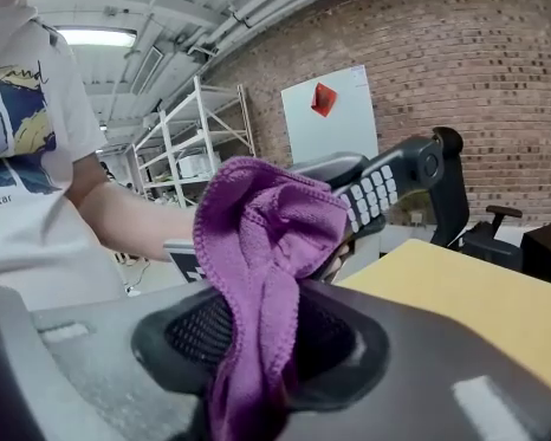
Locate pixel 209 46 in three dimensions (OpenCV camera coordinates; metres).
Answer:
(-0.717, -1.949, 1.367)

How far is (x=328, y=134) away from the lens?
35.26 inches

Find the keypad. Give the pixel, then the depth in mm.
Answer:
(382, 188), 138 mm

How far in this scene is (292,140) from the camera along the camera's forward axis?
1022mm

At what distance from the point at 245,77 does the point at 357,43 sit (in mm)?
1234

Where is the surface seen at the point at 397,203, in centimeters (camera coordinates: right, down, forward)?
(102.1, -11.1, 134.8)

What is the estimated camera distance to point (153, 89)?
190.2 centimetres

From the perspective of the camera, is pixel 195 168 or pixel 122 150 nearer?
pixel 195 168

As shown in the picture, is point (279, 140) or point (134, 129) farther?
point (134, 129)

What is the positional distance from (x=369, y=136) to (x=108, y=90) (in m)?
3.520

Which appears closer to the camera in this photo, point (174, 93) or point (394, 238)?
point (394, 238)

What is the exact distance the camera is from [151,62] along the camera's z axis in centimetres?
132.8

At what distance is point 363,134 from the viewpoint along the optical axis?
31.43 inches

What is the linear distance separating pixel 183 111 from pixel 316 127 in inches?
65.36

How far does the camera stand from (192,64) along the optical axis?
1606 millimetres

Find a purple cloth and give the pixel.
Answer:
(267, 238)

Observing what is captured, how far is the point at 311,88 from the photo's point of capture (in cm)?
81.7

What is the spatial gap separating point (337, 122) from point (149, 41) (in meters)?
2.410

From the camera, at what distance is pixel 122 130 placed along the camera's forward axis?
11.108 feet
